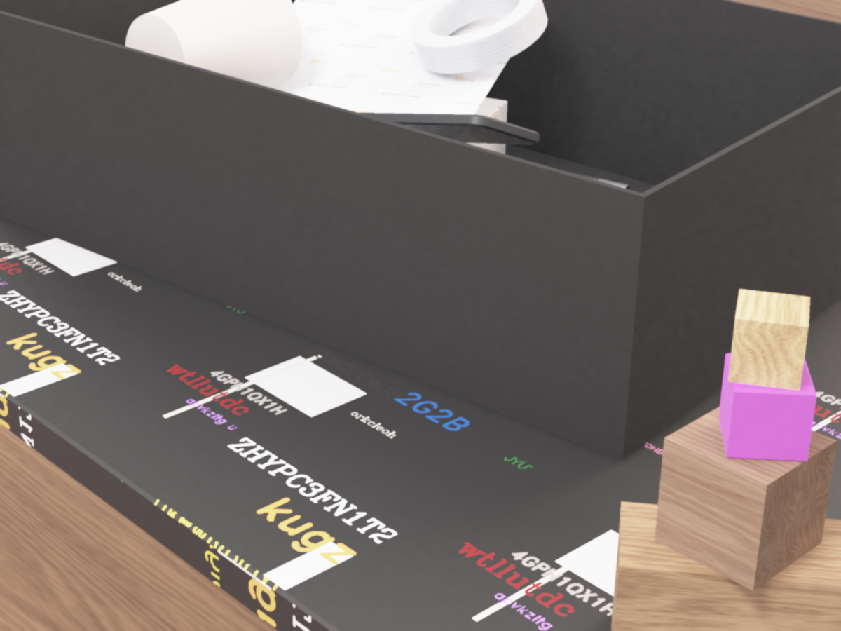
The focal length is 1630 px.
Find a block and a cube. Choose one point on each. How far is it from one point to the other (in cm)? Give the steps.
Block: at (741, 503), depth ~ 73.6 cm
Cube: at (767, 419), depth ~ 73.1 cm
Offset across the image ~ 4.0 cm
Depth offset = 73.6 - 73.1 = 0.5 cm
Total distance = sqrt(offset across the image**2 + depth offset**2) = sqrt(4.0**2 + 0.5**2) = 4.0 cm
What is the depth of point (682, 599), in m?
0.766
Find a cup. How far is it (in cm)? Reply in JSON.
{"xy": [226, 37], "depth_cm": 119.1}
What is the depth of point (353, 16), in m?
1.362
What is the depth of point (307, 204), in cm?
107.1
